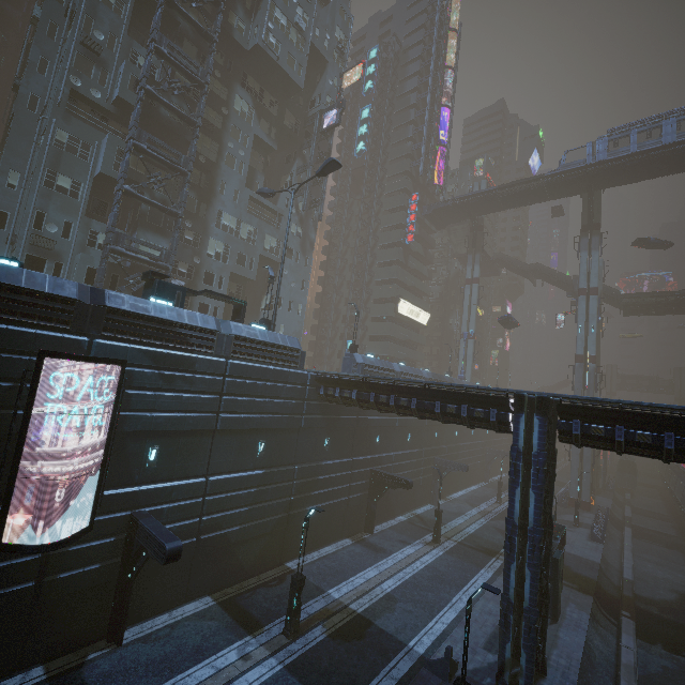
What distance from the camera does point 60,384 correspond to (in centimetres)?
1281

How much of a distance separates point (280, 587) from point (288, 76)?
44.2 metres

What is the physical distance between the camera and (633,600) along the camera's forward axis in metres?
22.9

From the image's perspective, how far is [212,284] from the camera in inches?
1282

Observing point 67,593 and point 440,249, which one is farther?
point 440,249

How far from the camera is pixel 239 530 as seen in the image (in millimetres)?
18609

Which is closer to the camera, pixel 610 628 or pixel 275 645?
pixel 275 645

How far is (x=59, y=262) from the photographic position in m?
23.8

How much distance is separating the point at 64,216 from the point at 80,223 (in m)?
0.94

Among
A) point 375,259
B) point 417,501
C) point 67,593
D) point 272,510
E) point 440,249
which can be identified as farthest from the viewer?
point 440,249

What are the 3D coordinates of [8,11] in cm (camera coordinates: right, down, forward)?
(-4358, -4316, 4462)

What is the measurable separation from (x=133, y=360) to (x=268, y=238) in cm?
2592

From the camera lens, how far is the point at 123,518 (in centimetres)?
1431

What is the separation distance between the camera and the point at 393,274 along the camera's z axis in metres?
53.1

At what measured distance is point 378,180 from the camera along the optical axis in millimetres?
55625

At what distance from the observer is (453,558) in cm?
2494

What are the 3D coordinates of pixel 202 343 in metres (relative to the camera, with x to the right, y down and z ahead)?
(-7.01, 0.03, 17.19)

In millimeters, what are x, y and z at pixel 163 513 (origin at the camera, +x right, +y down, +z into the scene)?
(-8134, 7745, 15539)

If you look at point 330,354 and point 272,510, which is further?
point 330,354

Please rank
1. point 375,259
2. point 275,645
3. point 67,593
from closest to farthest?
point 67,593 < point 275,645 < point 375,259

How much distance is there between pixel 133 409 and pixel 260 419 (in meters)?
6.73

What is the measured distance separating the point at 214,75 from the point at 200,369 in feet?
102

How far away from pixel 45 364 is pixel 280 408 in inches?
447
